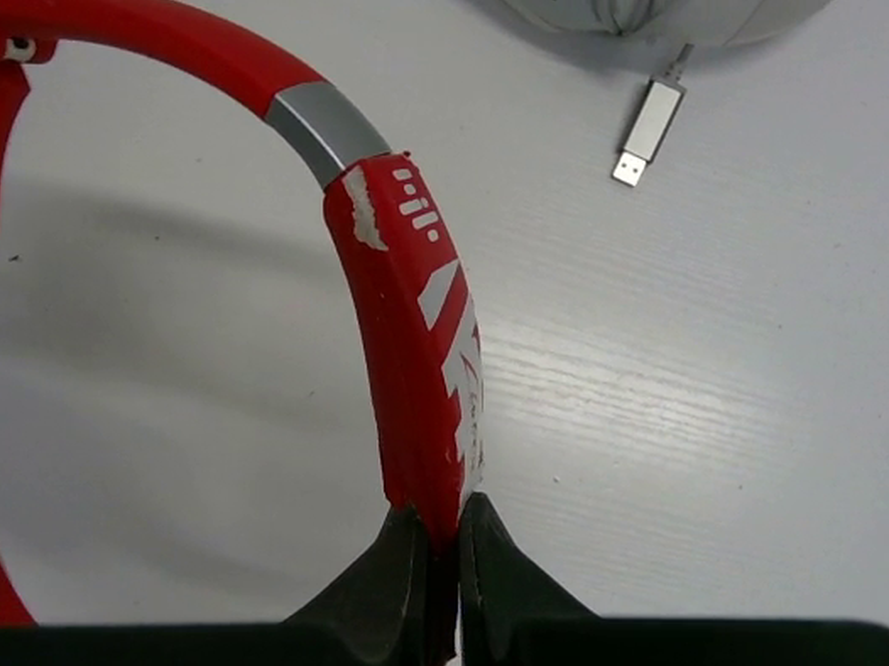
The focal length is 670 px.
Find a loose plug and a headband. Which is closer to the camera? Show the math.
Loose plug: at (648, 132), depth ≈ 30.1 cm
Headband: at (411, 316), depth ≈ 10.6 cm
Compare the depths: 10.6 < 30.1
Answer: headband
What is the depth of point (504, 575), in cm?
9.4
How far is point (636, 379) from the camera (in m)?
0.313
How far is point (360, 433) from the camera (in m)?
0.314
